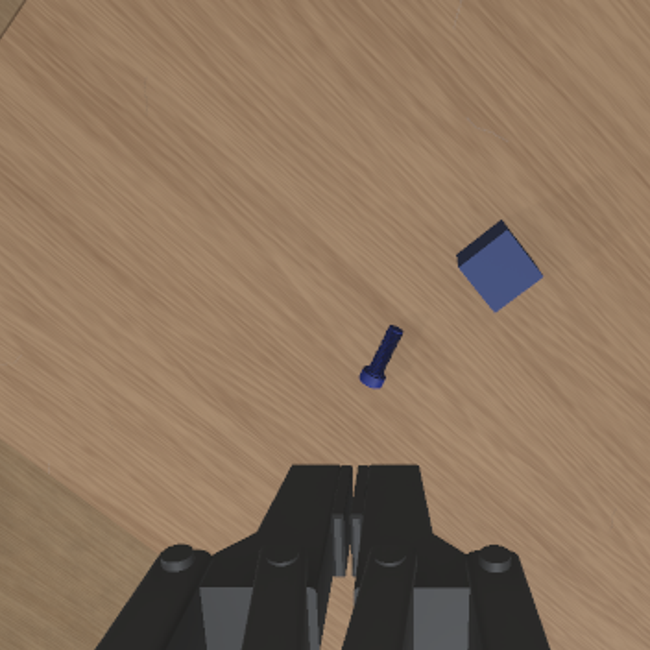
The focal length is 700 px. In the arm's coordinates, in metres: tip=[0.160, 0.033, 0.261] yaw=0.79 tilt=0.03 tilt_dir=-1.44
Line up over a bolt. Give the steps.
Bolt: pixel (381, 359)
Where the gripper would land: (398, 256)
Offset right in the picture ≈ -0.009 m
Offset up in the picture ≈ -0.047 m
Picture right, in the arm's axes = (cos(yaw), sin(yaw)) = (cos(0.79), sin(0.79)) = (0.704, 0.710)
Picture up, in the arm's axes = (-sin(yaw), cos(yaw)) = (-0.710, 0.704)
Move = offset right × picture right + offset up × picture up = -0.009 × (0.704, 0.710) + (-0.047) × (-0.710, 0.704) = (0.027, -0.039) m
New position = tip + move = (0.160, 0.033) + (0.027, -0.039) = (0.187, -0.006) m
Length of the move = √(0.027² + (-0.039)²) = 0.047 m
Already lined up (within 0.02 m)? 0.047 ≥ 0.02, so no
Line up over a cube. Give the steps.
Cube: pixel (497, 266)
Where the gripper would land: (398, 256)
Offset right in the picture ≈ 0.043 m
Offset up in the picture ≈ 0.002 m
Picture right, in the arm's axes = (cos(yaw), sin(yaw)) = (cos(0.79), sin(0.79)) = (0.704, 0.710)
Picture up, in the arm's axes = (-sin(yaw), cos(yaw)) = (-0.710, 0.704)
Move = offset right × picture right + offset up × picture up = 0.043 × (0.704, 0.710) + 0.002 × (-0.710, 0.704) = (0.029, 0.032) m
New position = tip + move = (0.160, 0.033) + (0.029, 0.032) = (0.189, 0.065) m
Length of the move = √(0.029² + 0.032²) = 0.043 m
Already lined up (within 0.02 m)? 0.043 ≥ 0.02, so no
